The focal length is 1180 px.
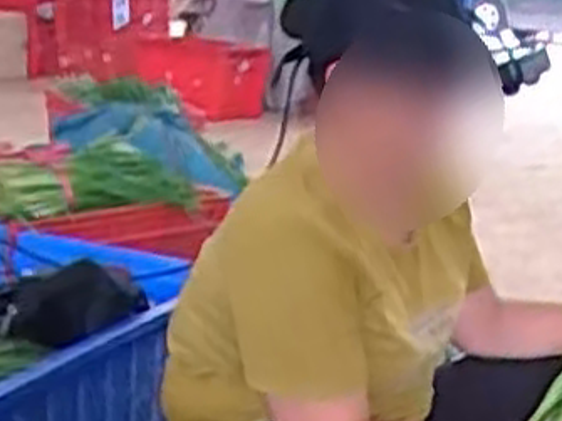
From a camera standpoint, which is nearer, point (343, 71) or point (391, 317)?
point (391, 317)

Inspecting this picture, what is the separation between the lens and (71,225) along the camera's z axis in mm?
2343

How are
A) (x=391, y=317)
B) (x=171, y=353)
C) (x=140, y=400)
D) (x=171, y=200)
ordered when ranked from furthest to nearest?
(x=171, y=200), (x=140, y=400), (x=171, y=353), (x=391, y=317)

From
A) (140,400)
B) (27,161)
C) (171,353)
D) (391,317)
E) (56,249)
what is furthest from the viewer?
(27,161)

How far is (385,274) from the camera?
1.310m

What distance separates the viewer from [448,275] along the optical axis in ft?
4.887

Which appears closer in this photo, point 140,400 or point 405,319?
point 405,319

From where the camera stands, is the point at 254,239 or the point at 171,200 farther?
the point at 171,200

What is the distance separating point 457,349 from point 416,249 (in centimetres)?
24.6

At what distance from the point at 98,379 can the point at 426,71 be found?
63.2cm

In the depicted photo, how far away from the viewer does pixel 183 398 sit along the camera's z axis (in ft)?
4.830

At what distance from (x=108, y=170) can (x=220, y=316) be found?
1.477 m

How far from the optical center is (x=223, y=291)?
139.3 cm

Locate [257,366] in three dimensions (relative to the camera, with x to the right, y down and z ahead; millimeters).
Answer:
(-28, 184, 1398)

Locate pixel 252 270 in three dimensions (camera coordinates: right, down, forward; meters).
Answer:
(-0.032, 0.069, 1.354)

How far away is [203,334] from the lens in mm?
1453

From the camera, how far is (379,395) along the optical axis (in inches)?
54.43

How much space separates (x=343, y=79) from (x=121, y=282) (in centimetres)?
42.1

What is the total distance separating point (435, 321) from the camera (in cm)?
141.5

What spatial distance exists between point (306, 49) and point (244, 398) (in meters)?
0.407

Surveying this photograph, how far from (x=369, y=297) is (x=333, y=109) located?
43.4 cm

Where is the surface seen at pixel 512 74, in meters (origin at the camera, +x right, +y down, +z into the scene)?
(0.241, -0.142, 1.219)

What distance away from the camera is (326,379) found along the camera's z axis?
138.6 centimetres
